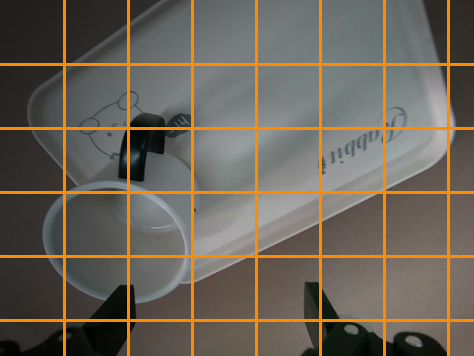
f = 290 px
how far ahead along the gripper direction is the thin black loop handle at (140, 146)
Around 1.8 cm forward.
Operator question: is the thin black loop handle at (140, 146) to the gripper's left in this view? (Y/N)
Y
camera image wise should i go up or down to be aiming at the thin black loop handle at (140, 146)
Up in the wrist-cam view.
